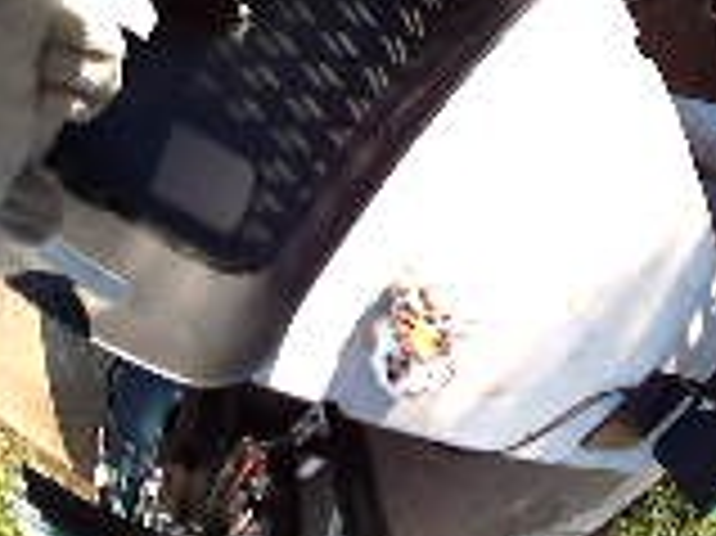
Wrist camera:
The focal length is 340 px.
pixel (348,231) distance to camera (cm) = 16
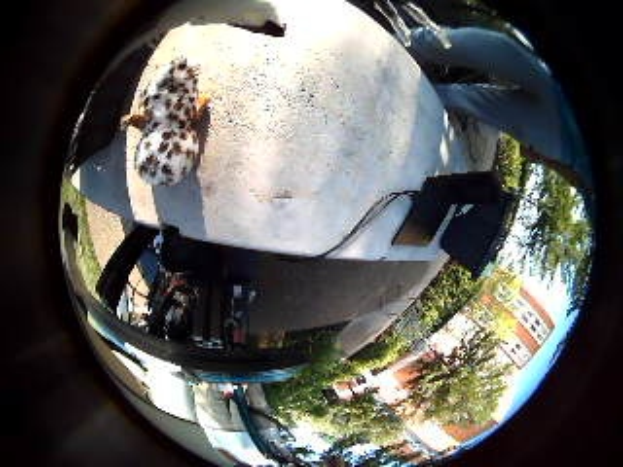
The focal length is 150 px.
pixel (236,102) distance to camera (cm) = 15
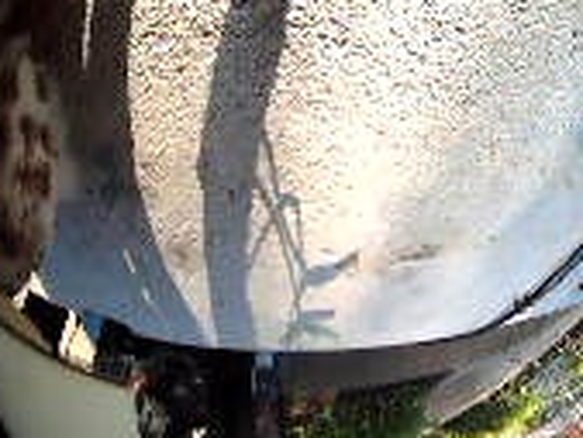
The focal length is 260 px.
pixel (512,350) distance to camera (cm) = 185
